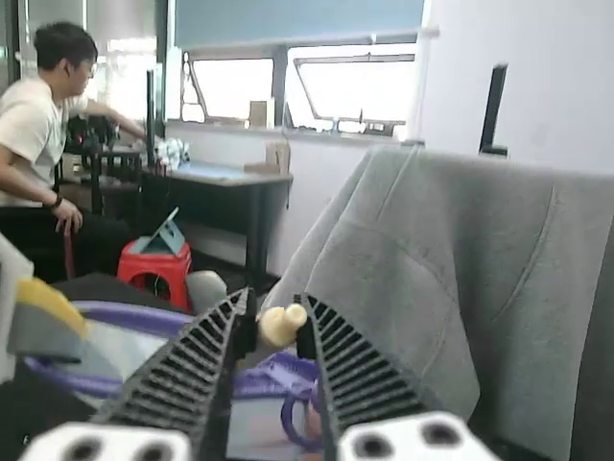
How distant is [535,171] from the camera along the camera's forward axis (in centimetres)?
46.0

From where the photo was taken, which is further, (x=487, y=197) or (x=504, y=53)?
(x=504, y=53)

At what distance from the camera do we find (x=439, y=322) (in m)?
0.470

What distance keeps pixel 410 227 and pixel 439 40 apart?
77.94 inches

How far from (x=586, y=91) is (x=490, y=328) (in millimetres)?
1715

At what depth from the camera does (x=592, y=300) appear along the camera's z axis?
534 mm

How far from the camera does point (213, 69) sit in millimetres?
3121

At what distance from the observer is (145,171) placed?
249.0 cm

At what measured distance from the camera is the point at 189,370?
9.5cm

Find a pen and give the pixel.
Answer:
[277, 324]

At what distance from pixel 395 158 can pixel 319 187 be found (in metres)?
2.209

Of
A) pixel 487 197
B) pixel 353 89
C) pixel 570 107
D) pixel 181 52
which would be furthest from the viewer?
pixel 181 52

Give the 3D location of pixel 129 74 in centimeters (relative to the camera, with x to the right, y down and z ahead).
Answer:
(-130.8, -114.5, 330.2)

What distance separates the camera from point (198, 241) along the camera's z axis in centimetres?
304.7

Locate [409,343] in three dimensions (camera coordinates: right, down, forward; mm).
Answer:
(115, 126, 472)

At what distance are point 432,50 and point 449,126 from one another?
0.380 metres

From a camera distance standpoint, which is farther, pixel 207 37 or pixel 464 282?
pixel 207 37

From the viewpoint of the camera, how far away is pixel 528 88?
1927mm
